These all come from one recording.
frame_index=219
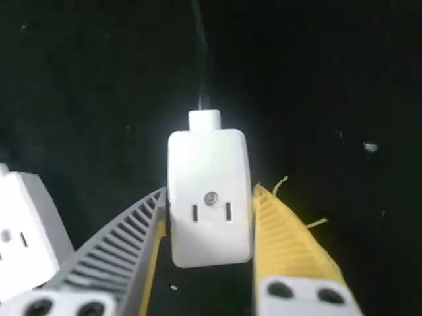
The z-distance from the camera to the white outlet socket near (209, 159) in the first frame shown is 4.7 inches.
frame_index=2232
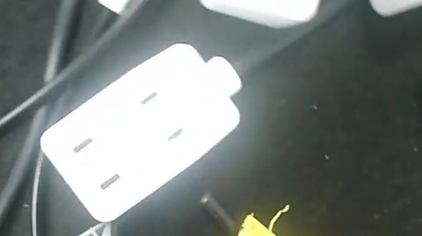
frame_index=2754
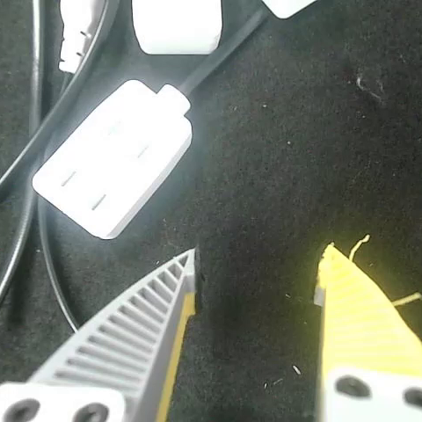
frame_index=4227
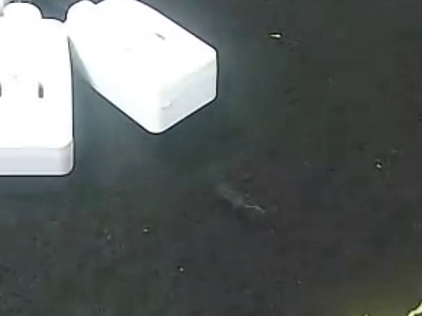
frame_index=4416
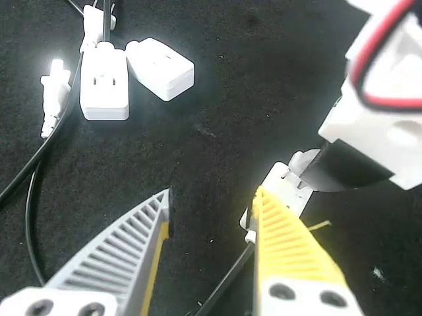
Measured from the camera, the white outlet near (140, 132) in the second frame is 4.4 inches away.
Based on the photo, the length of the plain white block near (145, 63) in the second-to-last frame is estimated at 2.3 inches.
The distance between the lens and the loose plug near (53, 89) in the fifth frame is 8.0 inches.
